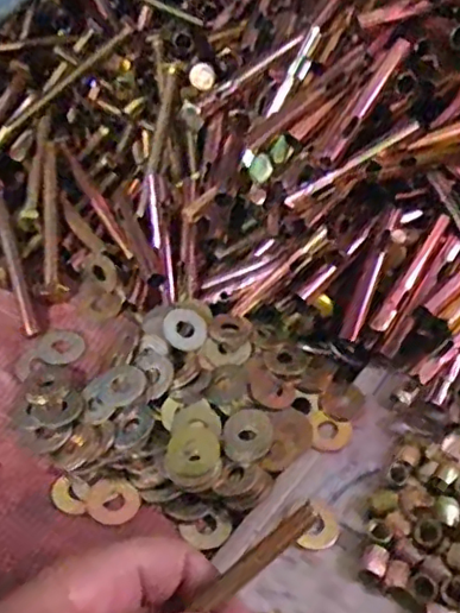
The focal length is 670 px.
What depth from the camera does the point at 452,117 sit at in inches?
15.10

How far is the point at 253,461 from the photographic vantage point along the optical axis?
32.5 cm

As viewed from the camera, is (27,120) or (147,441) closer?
(147,441)

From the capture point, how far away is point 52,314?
39.7 cm

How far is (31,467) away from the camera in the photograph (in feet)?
1.083

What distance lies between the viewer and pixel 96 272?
0.409 metres

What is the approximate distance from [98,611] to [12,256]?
0.245 metres

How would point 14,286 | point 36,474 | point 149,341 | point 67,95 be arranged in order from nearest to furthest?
1. point 36,474
2. point 149,341
3. point 14,286
4. point 67,95

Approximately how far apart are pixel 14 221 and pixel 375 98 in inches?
8.79

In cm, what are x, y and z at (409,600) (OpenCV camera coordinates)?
(7.8, 12.9, 28.0)

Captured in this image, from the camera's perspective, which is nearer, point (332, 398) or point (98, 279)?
point (332, 398)

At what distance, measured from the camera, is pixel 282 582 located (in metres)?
0.286

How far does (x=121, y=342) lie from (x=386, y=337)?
147mm

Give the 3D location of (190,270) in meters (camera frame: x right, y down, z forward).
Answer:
(-0.022, -0.021, 0.399)

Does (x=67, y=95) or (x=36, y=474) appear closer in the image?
(x=36, y=474)

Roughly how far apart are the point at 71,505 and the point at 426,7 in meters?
0.334

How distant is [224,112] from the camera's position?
427mm

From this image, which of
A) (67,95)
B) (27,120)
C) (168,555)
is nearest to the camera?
(168,555)

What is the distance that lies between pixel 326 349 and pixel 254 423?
0.208 feet

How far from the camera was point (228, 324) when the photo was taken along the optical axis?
375mm

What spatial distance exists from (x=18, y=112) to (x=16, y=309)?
0.449 feet

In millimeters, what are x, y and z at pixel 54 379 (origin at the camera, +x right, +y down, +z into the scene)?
(-91, 39, 360)

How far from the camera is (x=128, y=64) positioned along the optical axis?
45.1 cm
